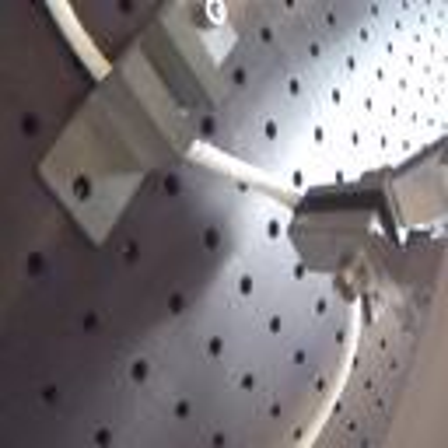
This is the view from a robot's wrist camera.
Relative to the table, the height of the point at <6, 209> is 0.0 centimeters.
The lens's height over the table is 12.4 centimeters.
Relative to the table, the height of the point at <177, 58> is 2.4 centimeters.
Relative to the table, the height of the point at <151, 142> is 1.9 centimeters.
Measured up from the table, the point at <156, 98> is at 2.8 centimeters.
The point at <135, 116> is 2.0 centimeters above the table.
